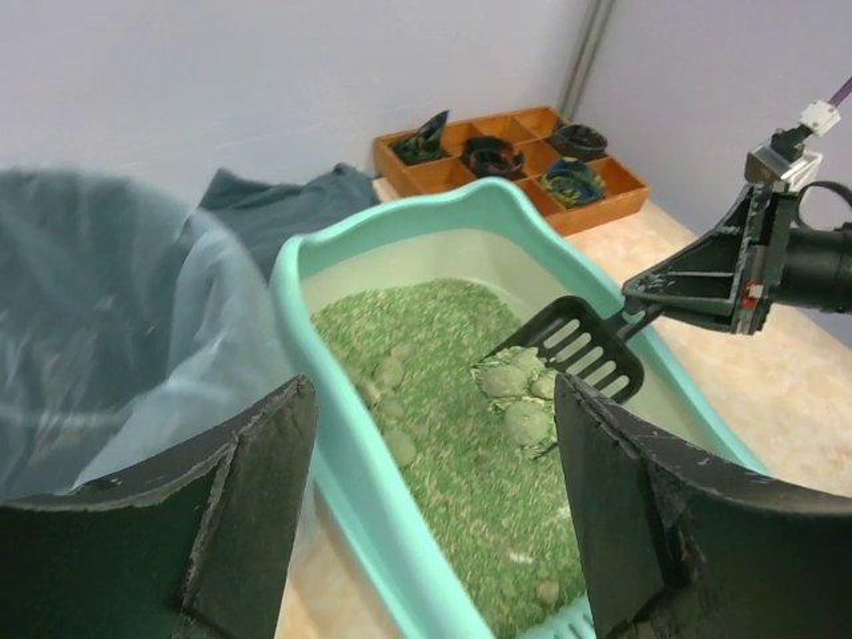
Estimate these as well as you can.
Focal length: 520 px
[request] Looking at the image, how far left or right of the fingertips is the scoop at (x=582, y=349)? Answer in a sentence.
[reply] The left-right offset of the scoop at (x=582, y=349) with respect to the end effector is 4.7 in right.
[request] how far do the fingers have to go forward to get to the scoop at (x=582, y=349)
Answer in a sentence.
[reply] In the pointing direction, the distance still to close between the jaws and the scoop at (x=582, y=349) is 6.9 in.
